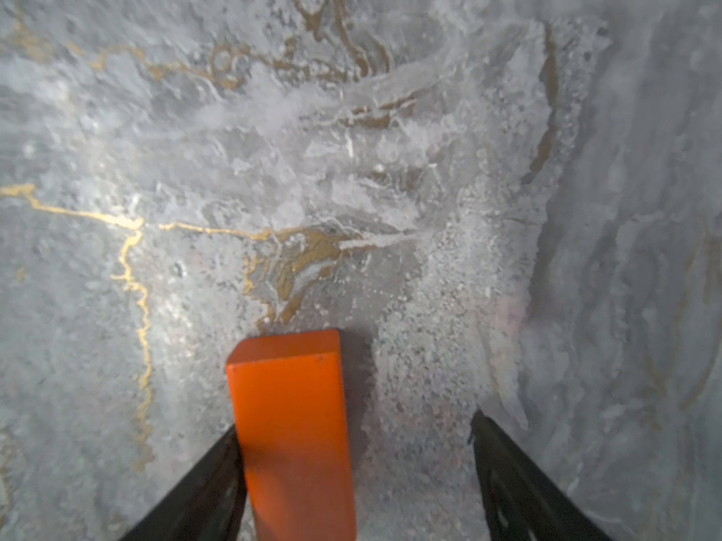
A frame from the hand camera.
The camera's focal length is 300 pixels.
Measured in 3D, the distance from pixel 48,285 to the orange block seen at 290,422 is 7 cm.
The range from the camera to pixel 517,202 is 9 cm.
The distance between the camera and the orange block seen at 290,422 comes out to 8 cm.
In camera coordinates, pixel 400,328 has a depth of 9 cm.
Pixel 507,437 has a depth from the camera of 8 cm.
